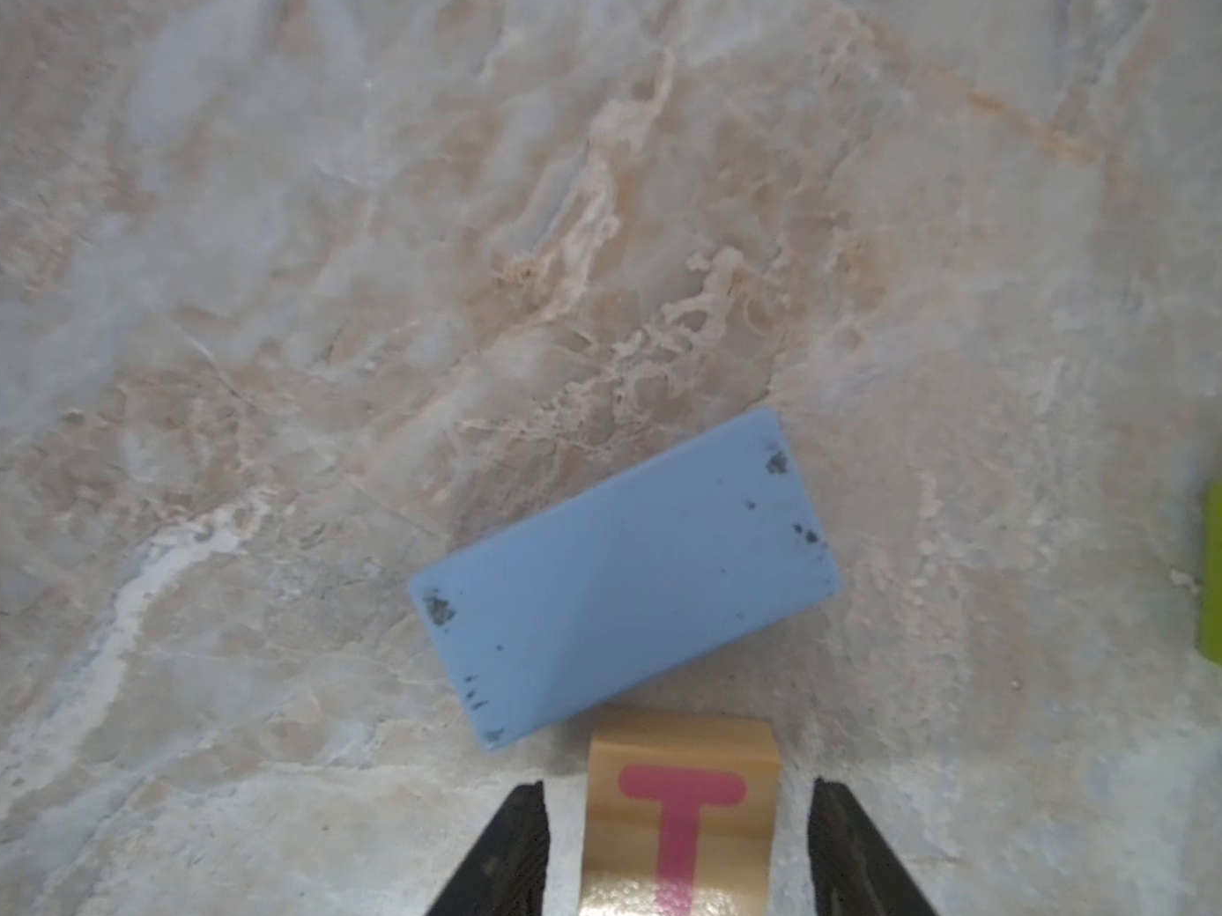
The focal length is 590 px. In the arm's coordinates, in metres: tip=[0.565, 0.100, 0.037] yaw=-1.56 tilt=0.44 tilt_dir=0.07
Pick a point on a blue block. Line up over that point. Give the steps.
Blue block: pixel (624, 575)
Where the gripper would land: (668, 820)
Gap right in the image ≈ -0.007 m
Gap up in the image ≈ 0.037 m
Image right, in the arm's axes = (cos(yaw), sin(yaw)) = (cos(-1.56), sin(-1.56)) = (0.011, -1.000)
Image up, in the arm's axes = (-sin(yaw), cos(yaw)) = (1.000, 0.011)
Move = gap right · image right + gap up · image up = -0.007 · (0.011, -1.000) + 0.037 · (1.000, 0.011) = (0.037, 0.007) m
New position = tip + move = (0.565, 0.100) + (0.037, 0.007) = (0.602, 0.107) m
Length of the move = √(0.037² + 0.007²) = 0.038 m
Lined up to begin with (within 0.02 m)? 0.038 ≥ 0.02, so no
